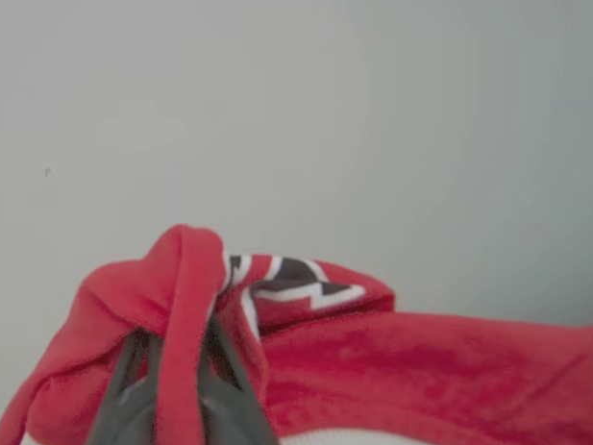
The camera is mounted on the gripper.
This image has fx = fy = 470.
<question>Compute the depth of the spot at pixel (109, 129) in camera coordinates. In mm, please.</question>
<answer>413 mm.</answer>
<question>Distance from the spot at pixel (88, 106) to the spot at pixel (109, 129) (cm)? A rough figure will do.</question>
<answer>3 cm.</answer>
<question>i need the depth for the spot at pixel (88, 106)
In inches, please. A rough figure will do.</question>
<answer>16 in.</answer>
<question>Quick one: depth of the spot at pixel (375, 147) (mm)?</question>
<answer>517 mm.</answer>
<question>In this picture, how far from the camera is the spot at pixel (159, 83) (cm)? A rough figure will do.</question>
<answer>42 cm.</answer>
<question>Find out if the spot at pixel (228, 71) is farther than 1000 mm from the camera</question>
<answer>No.</answer>
